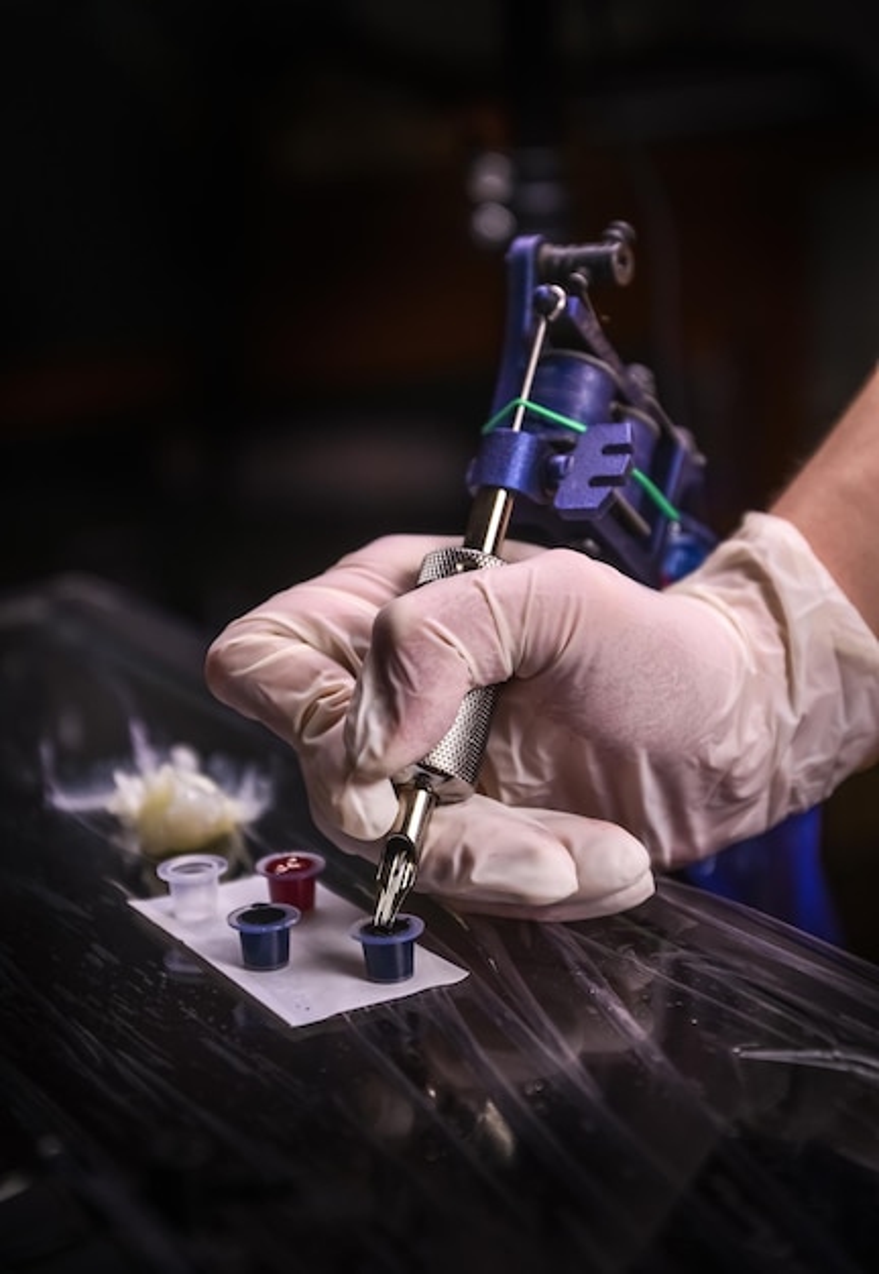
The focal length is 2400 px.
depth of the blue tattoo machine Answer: 22.1 inches
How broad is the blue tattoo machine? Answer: 2.3 inches
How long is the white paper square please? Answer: 3.0 inches
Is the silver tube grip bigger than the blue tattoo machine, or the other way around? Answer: the blue tattoo machine
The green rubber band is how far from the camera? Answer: 22.5 inches
